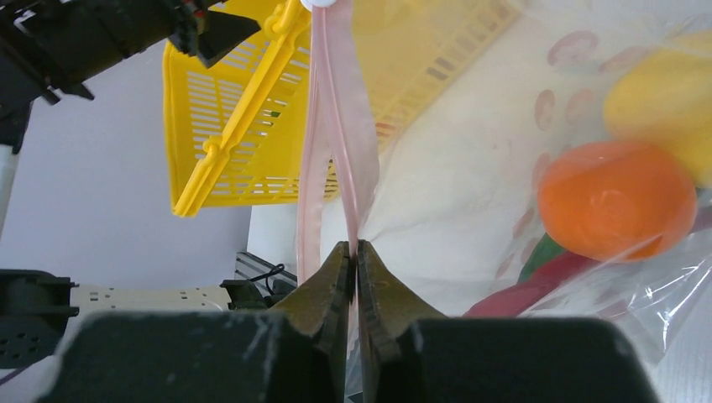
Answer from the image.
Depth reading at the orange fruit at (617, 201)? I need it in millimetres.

It's roughly 218 millimeters from the lens.

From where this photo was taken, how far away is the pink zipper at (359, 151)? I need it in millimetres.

I'd estimate 147 millimeters.

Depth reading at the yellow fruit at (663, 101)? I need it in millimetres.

It's roughly 230 millimeters from the lens.

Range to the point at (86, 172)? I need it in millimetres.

I'd estimate 658 millimeters.

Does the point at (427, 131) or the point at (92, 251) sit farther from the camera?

The point at (92, 251).

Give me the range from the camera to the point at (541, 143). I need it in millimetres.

About 352 millimeters.

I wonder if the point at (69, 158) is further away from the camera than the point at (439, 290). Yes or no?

yes

